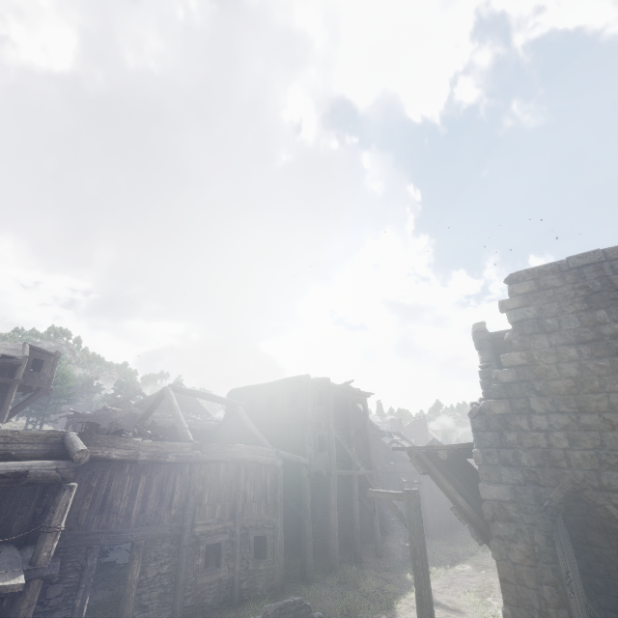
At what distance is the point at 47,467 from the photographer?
27.5 feet

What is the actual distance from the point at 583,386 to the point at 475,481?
5528mm

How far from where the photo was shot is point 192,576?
39.0ft

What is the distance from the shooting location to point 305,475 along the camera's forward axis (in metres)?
17.5

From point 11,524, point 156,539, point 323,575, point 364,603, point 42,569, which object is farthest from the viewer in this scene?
point 323,575

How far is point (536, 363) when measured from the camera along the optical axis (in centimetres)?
837

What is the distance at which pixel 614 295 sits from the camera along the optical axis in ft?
25.8

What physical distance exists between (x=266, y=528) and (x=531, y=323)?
14337 millimetres

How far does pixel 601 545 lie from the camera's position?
33.5ft

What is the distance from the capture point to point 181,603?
444 inches

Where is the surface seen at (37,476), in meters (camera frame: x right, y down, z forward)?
(-7.17, 4.42, 8.15)

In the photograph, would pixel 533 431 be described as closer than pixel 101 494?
Yes

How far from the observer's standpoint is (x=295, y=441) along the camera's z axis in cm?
1942

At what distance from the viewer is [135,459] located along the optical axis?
11.8 meters

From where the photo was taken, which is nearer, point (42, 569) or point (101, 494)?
point (42, 569)

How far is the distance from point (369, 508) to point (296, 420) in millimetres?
10918

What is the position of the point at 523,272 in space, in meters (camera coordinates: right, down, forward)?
(6.47, -1.09, 9.30)

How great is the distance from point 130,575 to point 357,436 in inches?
735

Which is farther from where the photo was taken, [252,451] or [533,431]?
[252,451]

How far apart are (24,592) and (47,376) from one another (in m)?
22.6

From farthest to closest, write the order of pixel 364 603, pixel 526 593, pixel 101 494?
1. pixel 364 603
2. pixel 101 494
3. pixel 526 593

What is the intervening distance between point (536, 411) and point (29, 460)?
1498 centimetres

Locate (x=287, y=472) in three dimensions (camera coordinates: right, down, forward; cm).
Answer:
(-127, 958, 1809)
